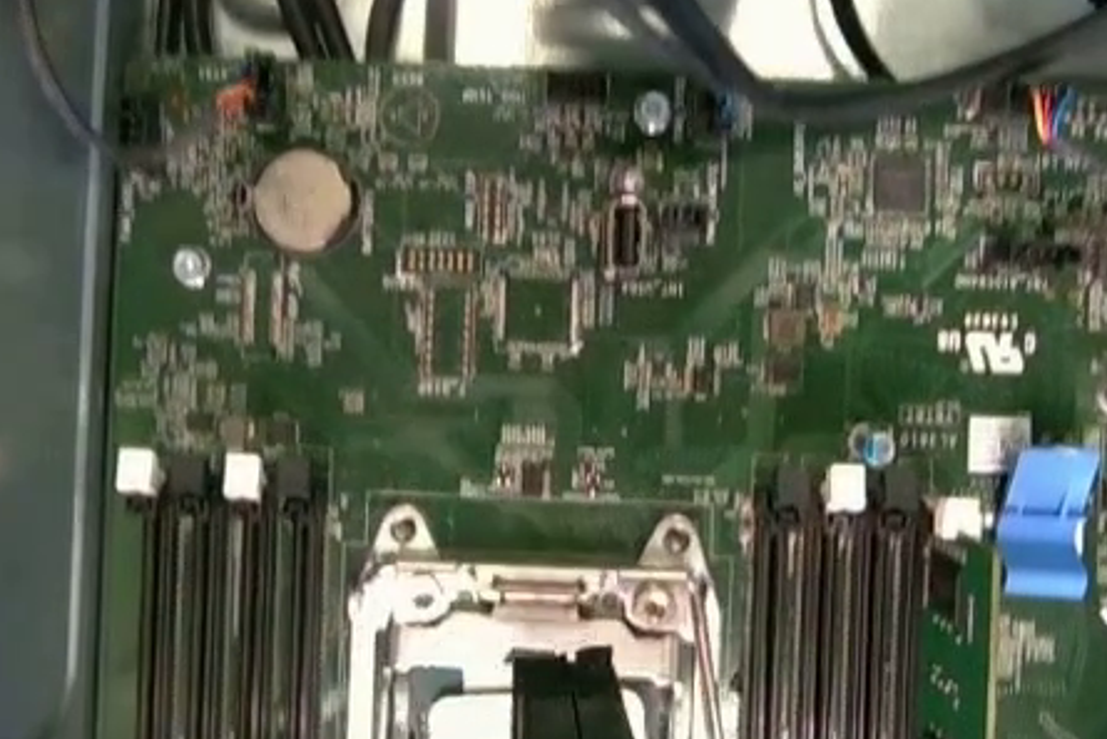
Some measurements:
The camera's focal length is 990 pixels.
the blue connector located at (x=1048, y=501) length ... 3.1 centimetres
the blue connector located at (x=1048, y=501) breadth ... 1.7 centimetres
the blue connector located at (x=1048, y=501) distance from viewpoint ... 19.8 centimetres
